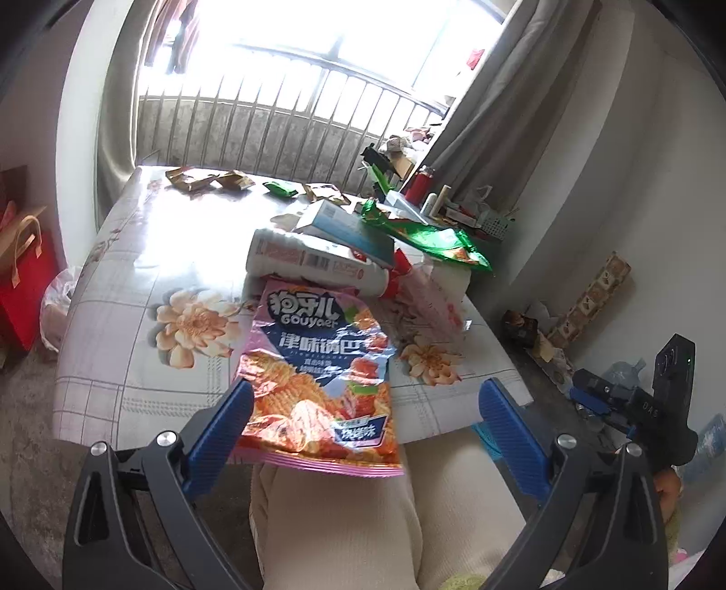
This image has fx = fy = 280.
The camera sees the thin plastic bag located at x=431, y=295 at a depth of 383 mm.
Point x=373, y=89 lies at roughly 1673 mm from the camera.
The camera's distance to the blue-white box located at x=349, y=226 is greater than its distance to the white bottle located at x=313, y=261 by 70 mm.
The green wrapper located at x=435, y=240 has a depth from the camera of 485 mm.
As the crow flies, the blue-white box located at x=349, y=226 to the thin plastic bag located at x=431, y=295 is 153 mm.
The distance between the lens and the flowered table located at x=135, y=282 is 248 mm.
